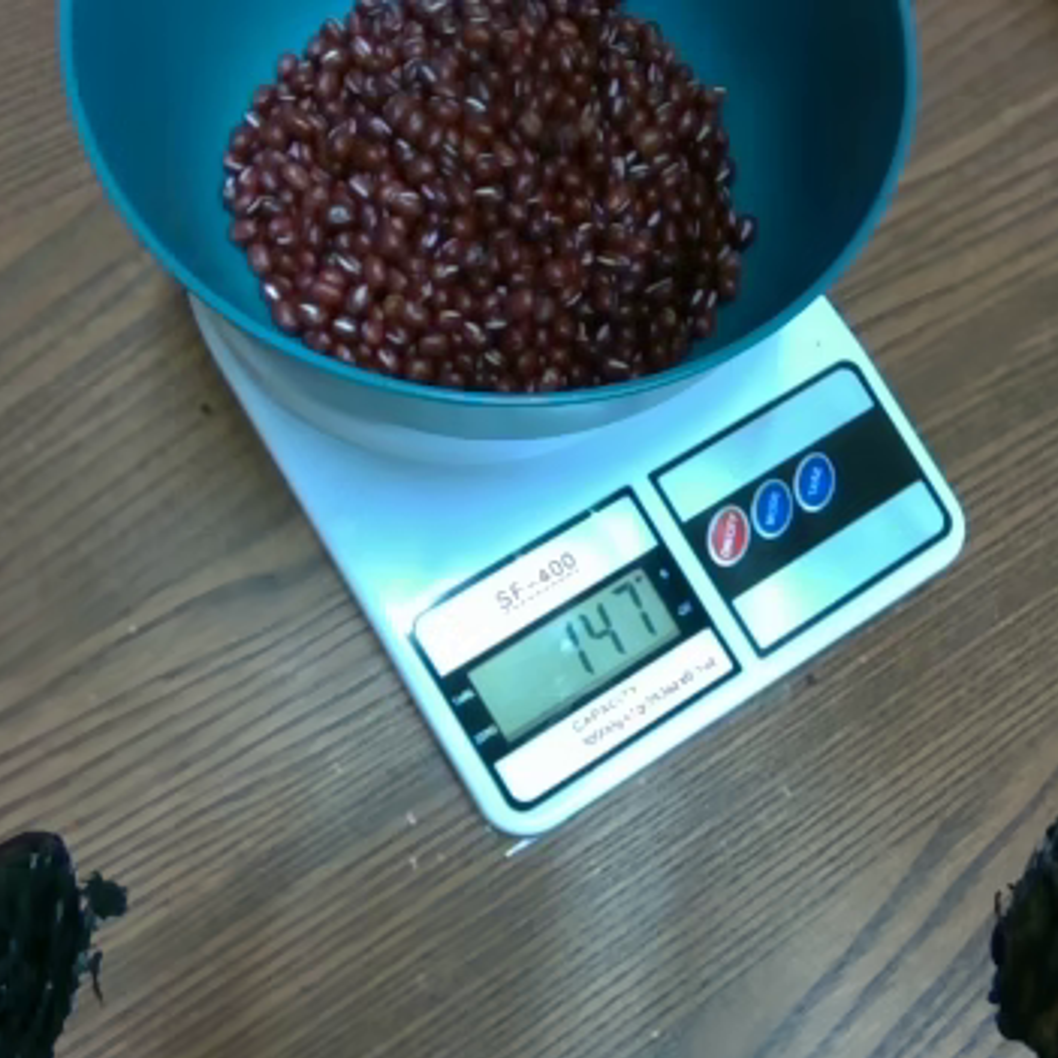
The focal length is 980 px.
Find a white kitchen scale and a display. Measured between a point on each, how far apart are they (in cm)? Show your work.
White kitchen scale: pixel (610, 574), depth ≈ 25.0 cm
Display: pixel (604, 634), depth ≈ 24.7 cm
Difference across the image ≈ 1.5 cm
Depth difference = 25.0 − 24.7 = 0.3 cm
Straight-line distance = √(difference across the image² + depth difference²) = √(1.5² + 0.3²) = 1.5 cm
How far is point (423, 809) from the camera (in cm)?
24.9
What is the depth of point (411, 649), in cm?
24.0
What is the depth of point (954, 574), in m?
0.279
